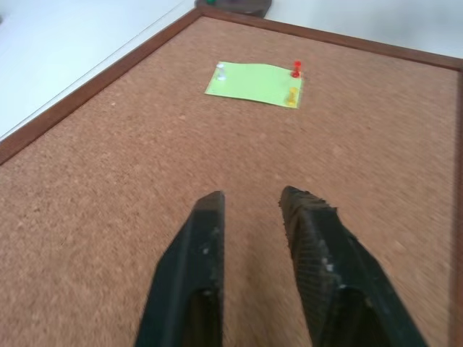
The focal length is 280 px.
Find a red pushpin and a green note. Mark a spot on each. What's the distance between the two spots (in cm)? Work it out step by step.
Red pushpin: at (296, 74), depth ≈ 23.8 cm
Green note: at (257, 82), depth ≈ 23.6 cm
Offset in the image plane ≈ 3.5 cm
Depth offset = 23.8 − 23.6 = 0.2 cm
Total distance = √(offset in the image plane² + depth offset²) = √(3.5² + 0.2²) = 3.5 cm
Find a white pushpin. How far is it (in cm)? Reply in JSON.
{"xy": [221, 76], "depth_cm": 24.4}
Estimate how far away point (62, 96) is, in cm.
25.0
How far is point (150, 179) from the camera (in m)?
0.17
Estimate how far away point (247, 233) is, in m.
0.15
